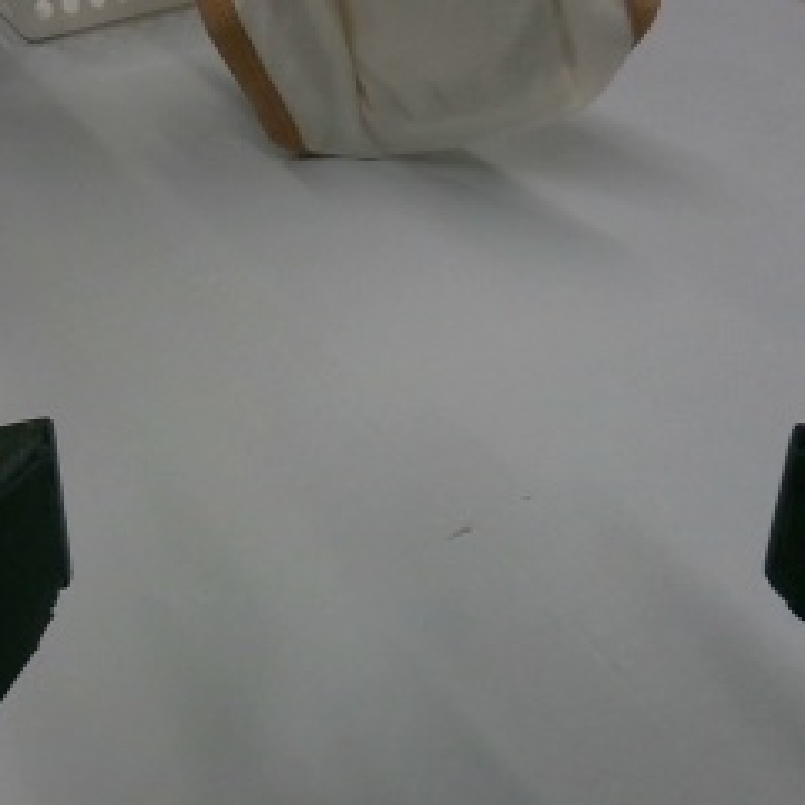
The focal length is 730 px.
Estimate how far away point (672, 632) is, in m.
0.152
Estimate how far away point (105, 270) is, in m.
0.244
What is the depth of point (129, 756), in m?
0.138
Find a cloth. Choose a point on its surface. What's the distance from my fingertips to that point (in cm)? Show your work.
Where the fingertips would meet: pixel (412, 444), depth ≈ 11.2 cm
Cloth: pixel (373, 75), depth ≈ 24.9 cm
Forward = object depth - fingertip depth = 24.9 - 11.2 = 13.7 cm
Right of the fingertips ≈ -0.2 cm
Down from the fingertips ≈ -11.8 cm
Total distance = sqrt(forward^2 + right^2 + down^2) = sqrt(13.7^2 + (-0.2)^2 + (-11.8)^2) = 18.1 cm
